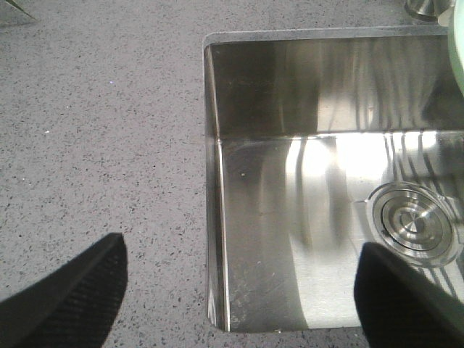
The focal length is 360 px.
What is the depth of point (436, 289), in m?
0.085
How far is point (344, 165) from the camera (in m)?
0.520
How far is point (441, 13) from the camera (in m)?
0.406
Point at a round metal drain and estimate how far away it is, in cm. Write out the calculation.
Location: (411, 221)
Opposite edges: (396, 183), (426, 259)
Size in pixels = sqrt((426 - 396)^2 + (259 - 183)^2) = 82 px
Physical size ≈ 12.6 cm
Depth = focal length * physical size / size in pixels = 360 * 12.6 / 82 = 55.3 cm
